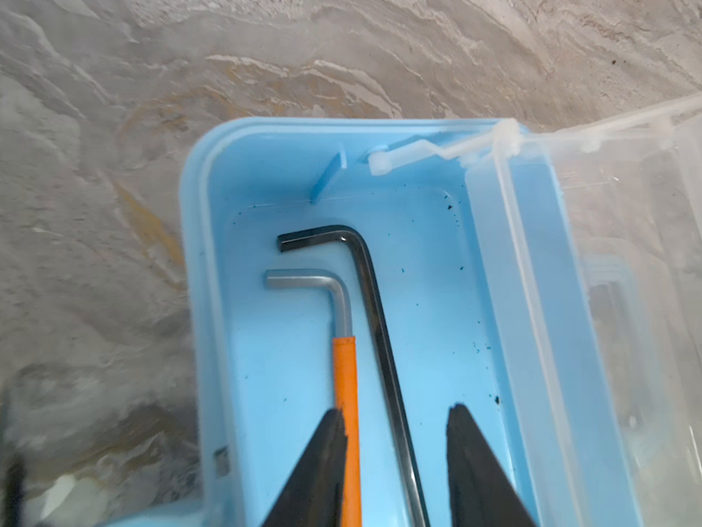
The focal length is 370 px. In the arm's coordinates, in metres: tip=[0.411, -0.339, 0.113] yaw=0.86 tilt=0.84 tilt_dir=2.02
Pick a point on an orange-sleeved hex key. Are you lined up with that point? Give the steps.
Orange-sleeved hex key: pixel (346, 392)
Where the gripper would land if lowered straight down: (310, 387)
Gap right in the image ≈ 0.015 m
Gap up in the image ≈ -0.002 m
Image right, in the arm's axes = (cos(yaw), sin(yaw)) = (cos(0.86), sin(0.86)) = (0.652, 0.758)
Image up, in the arm's axes = (-sin(yaw), cos(yaw)) = (-0.758, 0.652)
Move = gap right · image right + gap up · image up = 0.015 · (0.652, 0.758) + (-0.002) · (-0.758, 0.652) = (0.011, 0.010) m
New position = tip + move = (0.411, -0.339) + (0.011, 0.010) = (0.422, -0.329) m
Distance to move = √(0.011² + 0.010²) = 0.015 m
Lined up (within 0.02 m)? 0.015 < 0.02, so yes
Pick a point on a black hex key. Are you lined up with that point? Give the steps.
Black hex key: pixel (380, 334)
Where the gripper would land if lowered straight down: (310, 387)
Gap right in the image ≈ 0.034 m
Gap up in the image ≈ 0.022 m
Image right, in the arm's axes = (cos(yaw), sin(yaw)) = (cos(0.86), sin(0.86)) = (0.652, 0.758)
Image up, in the arm's axes = (-sin(yaw), cos(yaw)) = (-0.758, 0.652)
Move = gap right · image right + gap up · image up = 0.034 · (0.652, 0.758) + 0.022 · (-0.758, 0.652) = (0.005, 0.040) m
New position = tip + move = (0.411, -0.339) + (0.005, 0.040) = (0.416, -0.299) m
Distance to move = √(0.005² + 0.040²) = 0.040 m
Lined up (within 0.02 m)? 0.040 ≥ 0.02, so no
